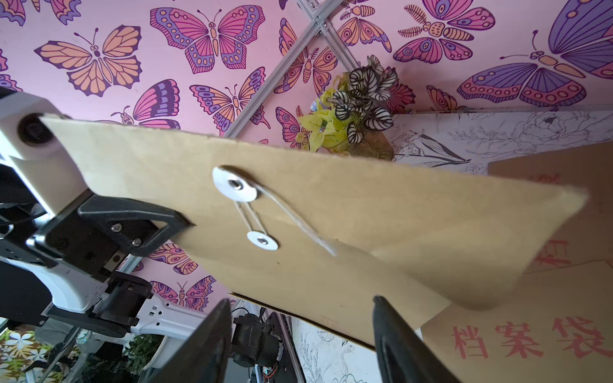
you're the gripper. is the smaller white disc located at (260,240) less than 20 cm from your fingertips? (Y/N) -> Y
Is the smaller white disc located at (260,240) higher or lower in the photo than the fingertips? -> higher
